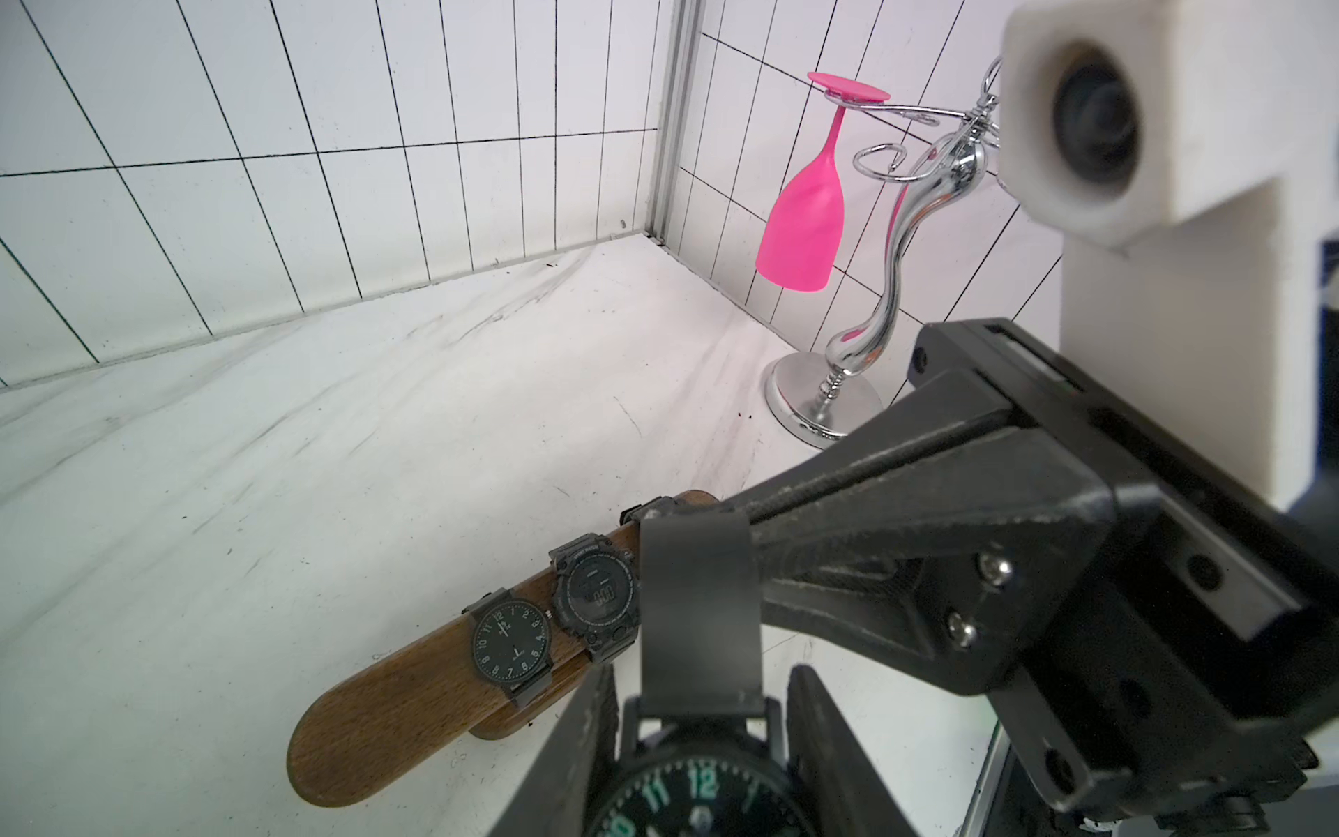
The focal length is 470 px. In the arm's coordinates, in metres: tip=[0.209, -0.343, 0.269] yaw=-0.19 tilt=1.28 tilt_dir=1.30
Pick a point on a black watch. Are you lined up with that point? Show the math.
Black watch: pixel (695, 789)
Going straight down, the gripper lands at: (687, 684)
Error right in the image ≈ -0.005 m
Error up in the image ≈ -0.020 m
Image right, in the arm's axes = (cos(yaw), sin(yaw)) = (cos(-0.19), sin(-0.19)) = (0.982, -0.189)
Image up, in the arm's axes = (-sin(yaw), cos(yaw)) = (0.189, 0.982)
Move = error right × image right + error up × image up = -0.005 × (0.982, -0.189) + (-0.020) × (0.189, 0.982) = (-0.009, -0.019) m
Target = tip + move = (0.209, -0.343) + (-0.009, -0.019) = (0.200, -0.362) m
Length of the move = √((-0.009)² + (-0.019)²) = 0.021 m
Lined up (within 0.02 m)? 0.021 ≥ 0.02, so no
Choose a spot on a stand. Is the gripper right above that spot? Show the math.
Stand: pixel (392, 709)
Going straight down, the gripper lands at: (687, 684)
Error right in the image ≈ -0.101 m
Error up in the image ≈ 0.037 m (as if seen from straight overhead; perspective puts the point's pixel below the landing spot)
Image right, in the arm's axes = (cos(yaw), sin(yaw)) = (cos(-0.19), sin(-0.19)) = (0.982, -0.189)
Image up, in the arm's axes = (-sin(yaw), cos(yaw)) = (0.189, 0.982)
Move = error right × image right + error up × image up = -0.101 × (0.982, -0.189) + 0.037 × (0.189, 0.982) = (-0.092, 0.055) m
Target = tip + move = (0.209, -0.343) + (-0.092, 0.055) = (0.117, -0.288) m
Length of the move = √((-0.092)² + 0.055²) = 0.107 m
Lined up (within 0.02 m)? 0.107 ≥ 0.02, so no
